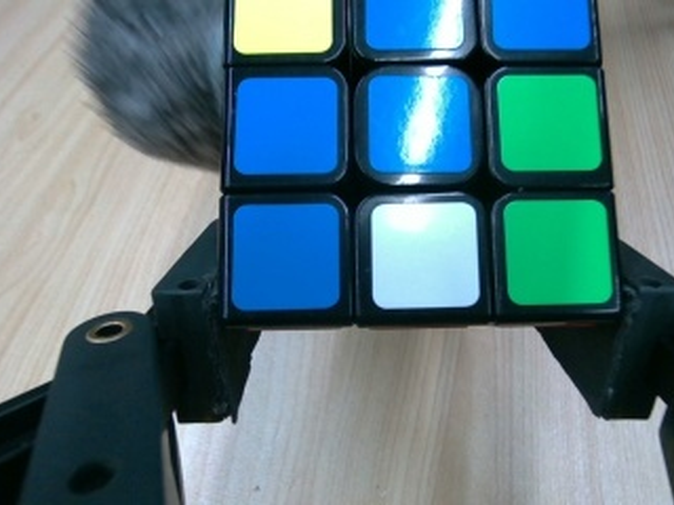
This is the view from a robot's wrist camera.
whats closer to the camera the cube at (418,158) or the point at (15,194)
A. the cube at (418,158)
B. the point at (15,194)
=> A
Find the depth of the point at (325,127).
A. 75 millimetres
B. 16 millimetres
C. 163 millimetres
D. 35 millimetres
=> A
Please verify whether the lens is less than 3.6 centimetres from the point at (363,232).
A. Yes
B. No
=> B
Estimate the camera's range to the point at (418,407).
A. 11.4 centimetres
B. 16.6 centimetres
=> B
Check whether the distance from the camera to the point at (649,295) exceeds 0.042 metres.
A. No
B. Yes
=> B
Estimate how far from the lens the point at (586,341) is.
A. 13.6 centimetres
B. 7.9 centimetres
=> B
